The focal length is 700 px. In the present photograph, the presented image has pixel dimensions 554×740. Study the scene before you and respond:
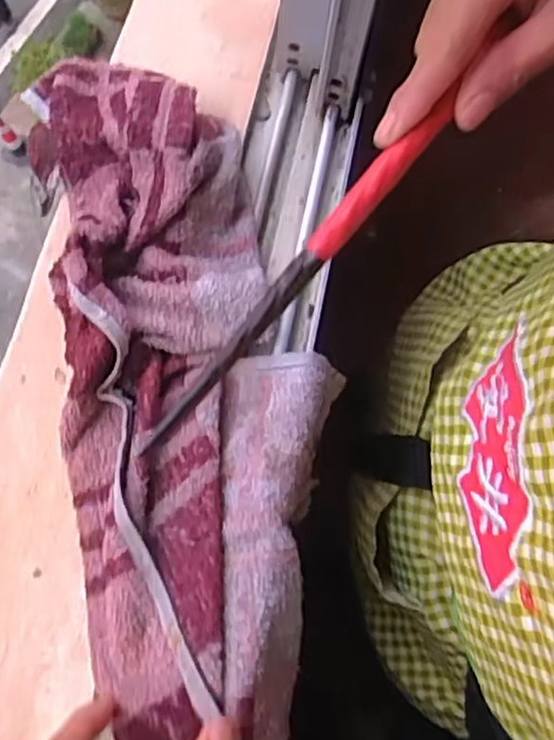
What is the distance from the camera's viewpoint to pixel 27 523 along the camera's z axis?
1.283 feet

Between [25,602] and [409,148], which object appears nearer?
[409,148]

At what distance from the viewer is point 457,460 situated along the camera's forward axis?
1.114ft

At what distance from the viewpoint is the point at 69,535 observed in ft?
1.286

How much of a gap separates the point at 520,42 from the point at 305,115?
184 mm

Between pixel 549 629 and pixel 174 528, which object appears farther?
pixel 174 528

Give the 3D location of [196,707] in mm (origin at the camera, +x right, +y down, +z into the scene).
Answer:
(-35, 147, 335)

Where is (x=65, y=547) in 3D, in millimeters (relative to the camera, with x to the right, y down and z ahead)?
(-112, 91, 391)

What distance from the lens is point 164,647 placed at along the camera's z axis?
1.147 feet

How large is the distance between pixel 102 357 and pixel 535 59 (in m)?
0.250

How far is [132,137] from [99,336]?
0.114 metres

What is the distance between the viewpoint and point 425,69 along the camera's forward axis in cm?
26.4

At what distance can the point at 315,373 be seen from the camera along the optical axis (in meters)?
0.372

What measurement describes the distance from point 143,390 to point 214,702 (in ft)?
0.486

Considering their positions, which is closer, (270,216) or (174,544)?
(174,544)

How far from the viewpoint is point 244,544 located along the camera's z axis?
1.184 feet

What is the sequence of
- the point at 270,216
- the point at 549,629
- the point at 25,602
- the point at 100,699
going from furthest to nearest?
the point at 270,216 > the point at 25,602 > the point at 100,699 > the point at 549,629

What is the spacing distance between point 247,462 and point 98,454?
0.081 metres

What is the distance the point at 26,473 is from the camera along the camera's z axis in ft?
1.302

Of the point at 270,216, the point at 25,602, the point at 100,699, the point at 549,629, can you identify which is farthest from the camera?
the point at 270,216

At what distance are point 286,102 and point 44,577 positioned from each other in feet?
1.030

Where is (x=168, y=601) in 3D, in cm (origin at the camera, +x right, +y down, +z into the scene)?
(-5.2, 10.8, 35.6)

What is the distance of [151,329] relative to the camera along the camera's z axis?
373mm
